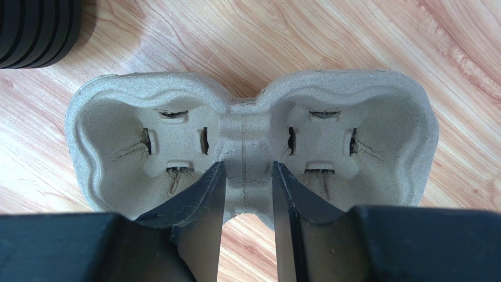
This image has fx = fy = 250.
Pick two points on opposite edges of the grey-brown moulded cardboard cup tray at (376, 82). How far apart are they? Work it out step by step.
Actual size: about 21.3 cm
Opposite edges: (70, 152), (436, 147)
Size in pixels = sqrt((436 - 70)^2 + (152 - 147)^2) = 366 px
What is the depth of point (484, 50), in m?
0.184
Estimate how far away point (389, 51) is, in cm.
18.8
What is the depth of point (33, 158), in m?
0.235
